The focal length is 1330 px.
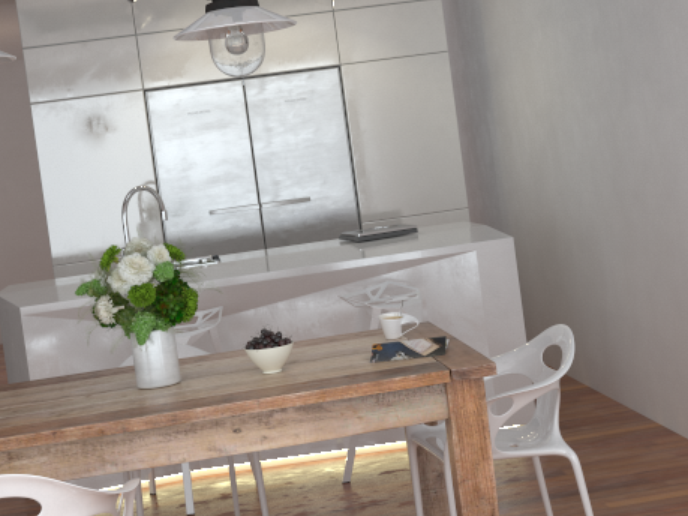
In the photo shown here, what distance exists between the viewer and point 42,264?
12.0 metres

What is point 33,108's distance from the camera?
7374mm

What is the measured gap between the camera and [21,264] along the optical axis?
39.2 ft

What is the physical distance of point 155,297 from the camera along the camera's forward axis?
3.86 m

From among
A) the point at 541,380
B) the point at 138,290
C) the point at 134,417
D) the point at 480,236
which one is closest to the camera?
the point at 134,417

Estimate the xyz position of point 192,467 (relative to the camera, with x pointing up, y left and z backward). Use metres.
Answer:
(-0.90, 0.66, -5.80)

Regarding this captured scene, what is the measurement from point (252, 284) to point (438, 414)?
217 centimetres

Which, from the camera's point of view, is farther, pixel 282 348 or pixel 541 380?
pixel 541 380

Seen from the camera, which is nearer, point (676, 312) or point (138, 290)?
point (138, 290)

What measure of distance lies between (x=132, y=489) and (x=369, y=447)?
272 cm

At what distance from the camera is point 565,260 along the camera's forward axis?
682 cm

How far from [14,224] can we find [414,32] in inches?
218

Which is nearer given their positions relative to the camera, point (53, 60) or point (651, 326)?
point (651, 326)

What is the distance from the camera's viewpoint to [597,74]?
589 centimetres

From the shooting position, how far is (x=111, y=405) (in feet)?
12.1

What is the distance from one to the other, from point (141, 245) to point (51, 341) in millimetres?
1876

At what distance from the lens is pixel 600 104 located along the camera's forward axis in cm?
591

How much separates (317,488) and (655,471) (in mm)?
1349

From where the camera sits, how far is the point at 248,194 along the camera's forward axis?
757 cm

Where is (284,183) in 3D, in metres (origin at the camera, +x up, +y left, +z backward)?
(0.43, 0.34, -7.59)

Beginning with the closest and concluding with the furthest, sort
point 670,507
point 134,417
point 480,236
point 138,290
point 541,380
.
point 134,417 → point 138,290 → point 541,380 → point 670,507 → point 480,236

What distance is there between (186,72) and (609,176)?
8.75 feet

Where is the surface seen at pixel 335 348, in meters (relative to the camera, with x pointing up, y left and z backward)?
(-0.28, 0.03, -4.20)
